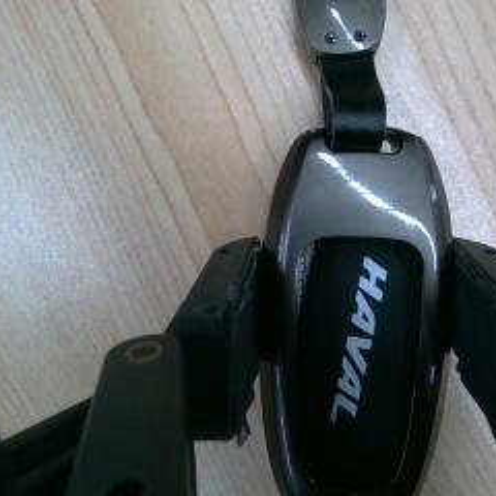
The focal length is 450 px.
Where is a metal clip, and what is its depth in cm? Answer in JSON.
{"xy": [344, 23], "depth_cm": 10.2}
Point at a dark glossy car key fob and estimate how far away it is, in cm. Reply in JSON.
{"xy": [354, 342], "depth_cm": 8.4}
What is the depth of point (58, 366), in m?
0.110
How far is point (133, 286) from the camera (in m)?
0.110
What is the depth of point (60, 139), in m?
0.110
